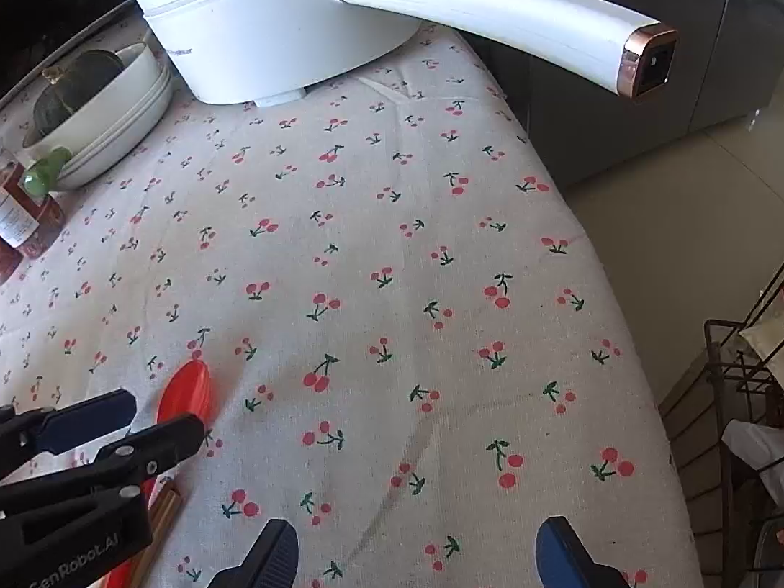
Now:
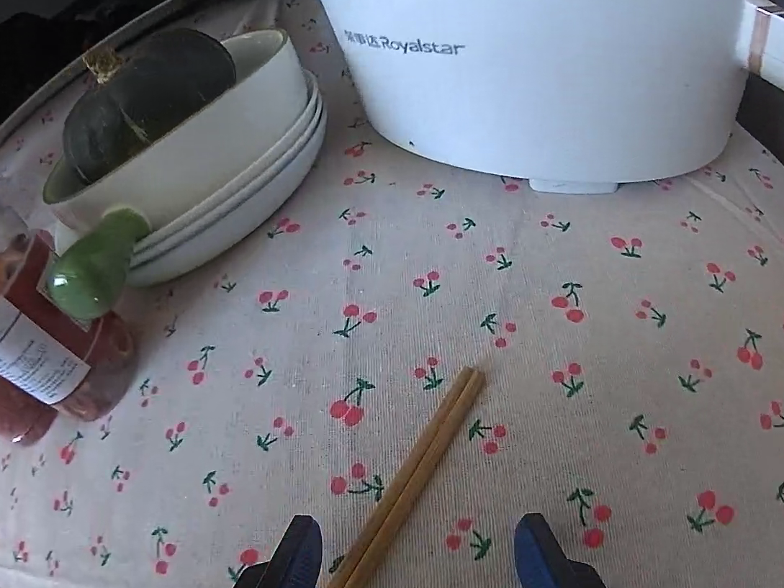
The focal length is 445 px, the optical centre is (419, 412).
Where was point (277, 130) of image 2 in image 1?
[133, 101]
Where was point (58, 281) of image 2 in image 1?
[28, 179]
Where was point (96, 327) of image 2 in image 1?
[44, 204]
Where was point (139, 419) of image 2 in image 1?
[59, 248]
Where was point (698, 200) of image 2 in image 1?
[354, 87]
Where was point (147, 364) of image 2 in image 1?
[68, 224]
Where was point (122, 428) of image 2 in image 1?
[51, 254]
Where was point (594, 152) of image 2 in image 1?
[270, 80]
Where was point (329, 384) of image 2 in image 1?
[134, 211]
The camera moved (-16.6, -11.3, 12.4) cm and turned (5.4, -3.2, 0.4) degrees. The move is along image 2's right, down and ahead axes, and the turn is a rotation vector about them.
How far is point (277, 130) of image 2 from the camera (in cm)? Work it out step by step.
In image 1: (133, 101)
Lens distortion: too large to triangulate
Depth ≈ 15.8 cm
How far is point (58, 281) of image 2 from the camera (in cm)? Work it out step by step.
In image 1: (28, 179)
Lens distortion: too large to triangulate
Depth ≈ 11.6 cm
